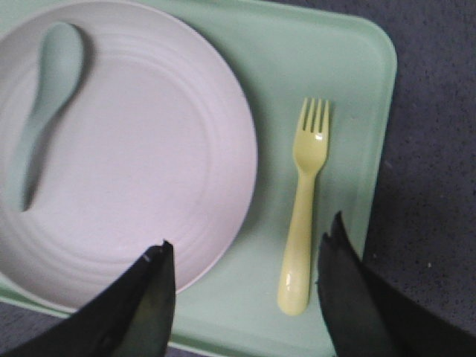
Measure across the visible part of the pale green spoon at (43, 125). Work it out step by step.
True size ≈ 14.9 cm
Opposite edges: (21, 211), (70, 24)
Size in the image = sqrt((70 - 21)^2 + (211 - 24)^2) = 193 px
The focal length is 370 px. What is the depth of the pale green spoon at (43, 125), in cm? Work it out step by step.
Depth = focal length * true size / size in the image = 370 * 14.9 / 193 = 28.6 cm
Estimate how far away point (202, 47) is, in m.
0.289
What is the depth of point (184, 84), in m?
0.293
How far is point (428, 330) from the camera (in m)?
0.067
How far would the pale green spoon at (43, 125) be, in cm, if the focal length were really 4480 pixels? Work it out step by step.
Depth = focal length * true size / size in the image = 4480 * 14.9 / 193 = 345.9 cm
